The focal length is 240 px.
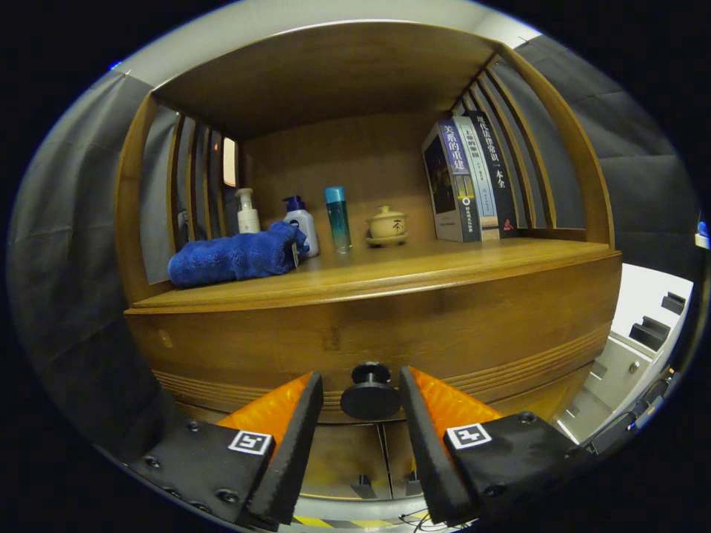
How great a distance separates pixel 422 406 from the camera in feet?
0.30

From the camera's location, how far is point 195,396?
0.628 ft

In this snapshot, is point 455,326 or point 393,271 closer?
point 455,326

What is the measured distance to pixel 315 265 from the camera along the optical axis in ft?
1.08

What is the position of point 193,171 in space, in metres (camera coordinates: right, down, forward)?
(-0.290, -0.200, 0.332)

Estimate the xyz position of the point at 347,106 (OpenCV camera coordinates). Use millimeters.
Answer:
(-19, -421, 439)

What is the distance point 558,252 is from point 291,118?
586mm

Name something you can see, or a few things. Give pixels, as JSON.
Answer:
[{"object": "countertop", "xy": [395, 269]}]

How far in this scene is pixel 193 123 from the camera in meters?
0.30

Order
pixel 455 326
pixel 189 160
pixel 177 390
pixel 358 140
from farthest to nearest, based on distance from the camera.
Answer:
pixel 358 140
pixel 189 160
pixel 177 390
pixel 455 326

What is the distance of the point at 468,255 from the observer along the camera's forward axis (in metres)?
0.22

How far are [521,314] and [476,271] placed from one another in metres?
0.06

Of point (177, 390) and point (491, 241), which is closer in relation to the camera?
point (177, 390)

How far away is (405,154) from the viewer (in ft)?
1.65

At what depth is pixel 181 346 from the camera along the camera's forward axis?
0.19 m

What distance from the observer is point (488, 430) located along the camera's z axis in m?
0.06

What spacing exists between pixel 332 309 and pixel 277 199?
0.45m

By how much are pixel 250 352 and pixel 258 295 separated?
5.8 cm
